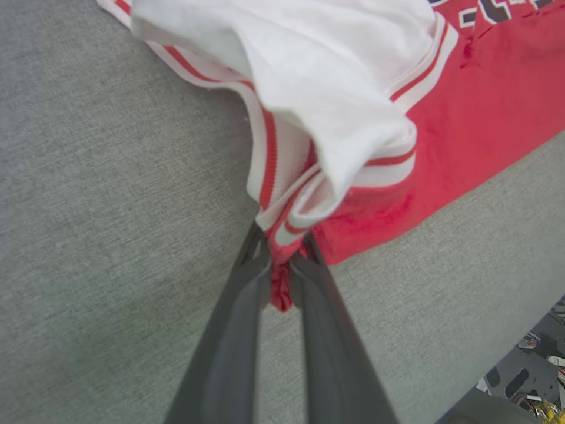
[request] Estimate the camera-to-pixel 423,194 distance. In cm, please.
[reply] 15.5
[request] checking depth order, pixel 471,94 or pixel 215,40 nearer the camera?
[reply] pixel 215,40
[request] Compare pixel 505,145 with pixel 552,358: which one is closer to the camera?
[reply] pixel 505,145
